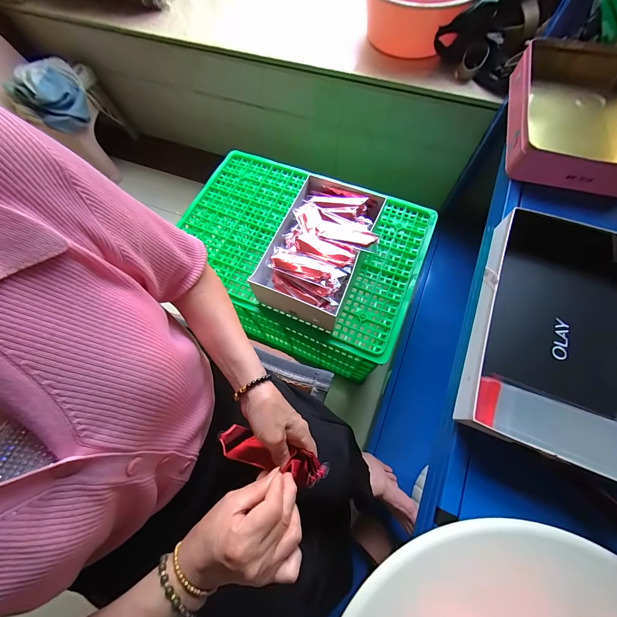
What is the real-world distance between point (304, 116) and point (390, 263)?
0.754 m

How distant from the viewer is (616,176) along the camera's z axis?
1.394 ft

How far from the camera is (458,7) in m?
0.675

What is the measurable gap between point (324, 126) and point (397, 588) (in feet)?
4.168

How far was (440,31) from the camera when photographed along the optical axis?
2.363ft

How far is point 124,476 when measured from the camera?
213 millimetres

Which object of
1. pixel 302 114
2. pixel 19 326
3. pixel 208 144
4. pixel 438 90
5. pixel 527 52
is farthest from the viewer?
pixel 208 144

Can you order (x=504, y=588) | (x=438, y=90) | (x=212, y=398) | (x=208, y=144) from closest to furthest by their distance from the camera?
(x=504, y=588) → (x=212, y=398) → (x=438, y=90) → (x=208, y=144)

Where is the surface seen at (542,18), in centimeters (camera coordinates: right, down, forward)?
(58.4, -72.4, 68.4)

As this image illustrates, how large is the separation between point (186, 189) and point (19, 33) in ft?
3.122

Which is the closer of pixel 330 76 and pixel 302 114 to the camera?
pixel 330 76

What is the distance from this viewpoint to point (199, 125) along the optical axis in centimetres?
129.7

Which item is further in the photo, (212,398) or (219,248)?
(219,248)

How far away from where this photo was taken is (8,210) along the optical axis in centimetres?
15.1

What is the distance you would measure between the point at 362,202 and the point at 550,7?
0.684 m

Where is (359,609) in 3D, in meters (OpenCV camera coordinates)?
(0.050, 0.295, 0.268)

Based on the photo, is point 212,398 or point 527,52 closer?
point 212,398

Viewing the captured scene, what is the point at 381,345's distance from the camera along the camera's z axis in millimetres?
626

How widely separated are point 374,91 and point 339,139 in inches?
9.99

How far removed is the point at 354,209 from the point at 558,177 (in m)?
0.356

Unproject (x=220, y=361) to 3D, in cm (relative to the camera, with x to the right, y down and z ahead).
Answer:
(-11.1, 6.7, 34.5)

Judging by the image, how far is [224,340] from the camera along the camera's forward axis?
338mm

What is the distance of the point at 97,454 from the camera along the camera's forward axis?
0.190 meters
